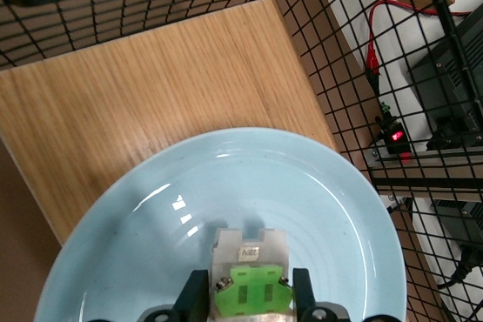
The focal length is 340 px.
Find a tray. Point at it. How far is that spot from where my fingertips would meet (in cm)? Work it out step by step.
Where the fingertips would meet: pixel (250, 288), depth ≈ 16.4 cm
Tray: pixel (148, 105), depth ≈ 16.9 cm
Forward = object depth - fingertip depth = 16.9 - 16.4 = 0.5 cm
Right of the fingertips ≈ -5.2 cm
Down from the fingertips ≈ -9.0 cm
Total distance = √(forward² + right² + down²) = √(0.5² + (-5.2)² + (-9.0)²) = 10.4 cm
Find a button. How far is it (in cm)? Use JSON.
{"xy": [250, 288], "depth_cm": 14.2}
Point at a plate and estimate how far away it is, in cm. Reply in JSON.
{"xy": [338, 210], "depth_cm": 20.2}
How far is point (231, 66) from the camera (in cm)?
18.6
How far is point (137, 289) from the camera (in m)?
0.161
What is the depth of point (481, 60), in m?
0.429
